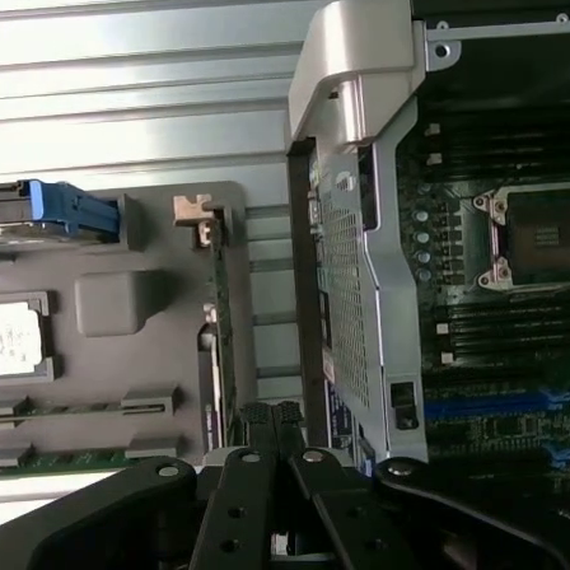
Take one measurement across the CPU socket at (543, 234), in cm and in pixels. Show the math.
True span ≈ 7.4 cm
Edges: (540, 185), (547, 288)
Apparent span = √((547 − 540)² + (288 − 185)²) = 103 px
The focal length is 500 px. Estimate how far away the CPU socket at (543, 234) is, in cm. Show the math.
Depth = focal length × true span ÷ apparent span = 500 × 7.4 ÷ 103 = 35.9 cm
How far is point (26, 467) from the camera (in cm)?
35.0
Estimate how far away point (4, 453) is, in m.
0.35
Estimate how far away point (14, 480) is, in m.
0.37
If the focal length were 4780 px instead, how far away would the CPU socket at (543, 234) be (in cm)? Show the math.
Depth = focal length × true span ÷ apparent span = 4780 × 7.4 ÷ 103 = 343.4 cm
